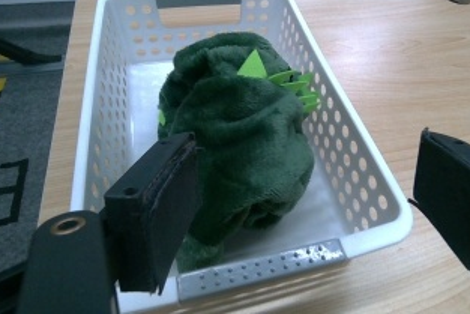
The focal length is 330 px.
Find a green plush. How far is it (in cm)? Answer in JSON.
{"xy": [227, 101], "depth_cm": 18.5}
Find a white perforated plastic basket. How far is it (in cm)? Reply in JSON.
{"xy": [349, 218], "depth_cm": 23.8}
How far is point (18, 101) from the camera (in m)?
1.035
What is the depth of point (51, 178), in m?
0.250
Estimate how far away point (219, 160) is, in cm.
17.6
